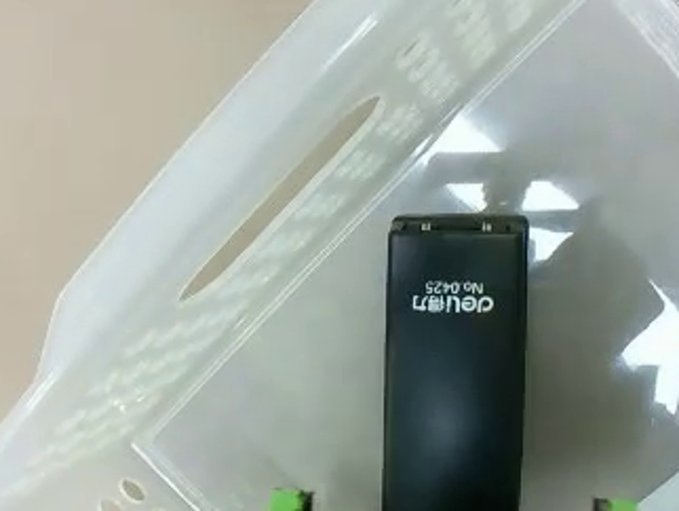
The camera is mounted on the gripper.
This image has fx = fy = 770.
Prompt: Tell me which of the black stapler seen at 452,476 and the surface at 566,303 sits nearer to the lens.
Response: The black stapler seen at 452,476.

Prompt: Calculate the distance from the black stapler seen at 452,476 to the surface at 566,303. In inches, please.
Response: Around 2.2 in.

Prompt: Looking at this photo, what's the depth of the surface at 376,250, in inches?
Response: Around 7.5 in.

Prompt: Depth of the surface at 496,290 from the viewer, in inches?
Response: Around 5.7 in.

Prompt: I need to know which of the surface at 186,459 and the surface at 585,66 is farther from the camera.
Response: The surface at 186,459.

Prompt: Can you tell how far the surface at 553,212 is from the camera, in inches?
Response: Around 6.9 in.

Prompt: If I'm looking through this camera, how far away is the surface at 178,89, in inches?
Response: Around 8.0 in.

